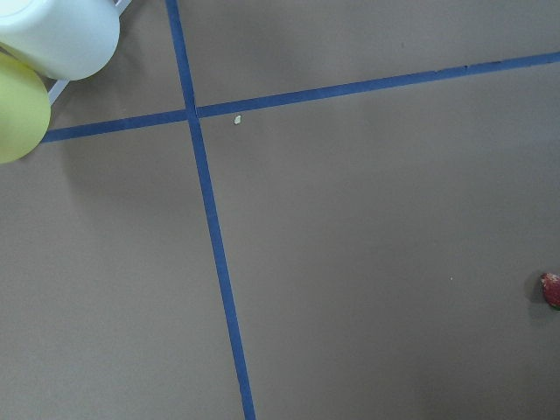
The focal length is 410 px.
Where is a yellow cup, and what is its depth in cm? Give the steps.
Location: (24, 96)
Edges: (25, 66), (25, 154)
Span in the image = 154 - 66 = 88 px
Physical span ~ 5.7 cm
Distance from the camera = focal length * physical span / span in the image = 410 * 5.7 / 88 = 26.6 cm
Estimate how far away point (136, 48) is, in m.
0.362
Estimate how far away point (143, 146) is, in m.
0.366
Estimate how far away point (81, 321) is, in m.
0.366
